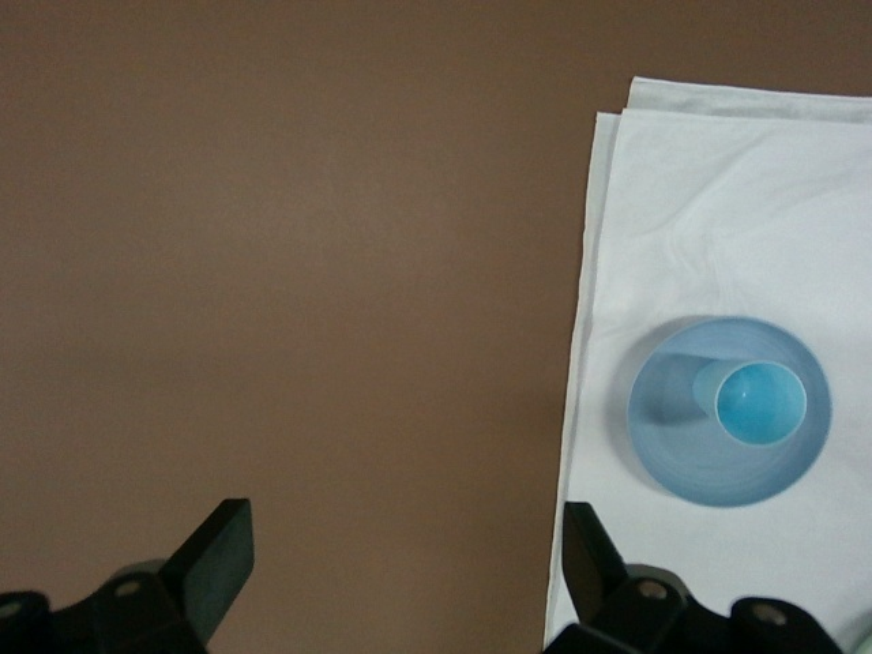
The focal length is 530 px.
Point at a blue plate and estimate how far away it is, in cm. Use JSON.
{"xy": [710, 469], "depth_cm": 55.0}
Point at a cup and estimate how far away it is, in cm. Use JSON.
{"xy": [755, 398], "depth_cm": 51.3}
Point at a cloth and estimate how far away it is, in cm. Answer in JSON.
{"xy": [730, 194], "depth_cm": 52.5}
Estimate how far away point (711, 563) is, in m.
0.568
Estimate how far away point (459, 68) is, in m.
0.533
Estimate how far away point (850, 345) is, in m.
0.532
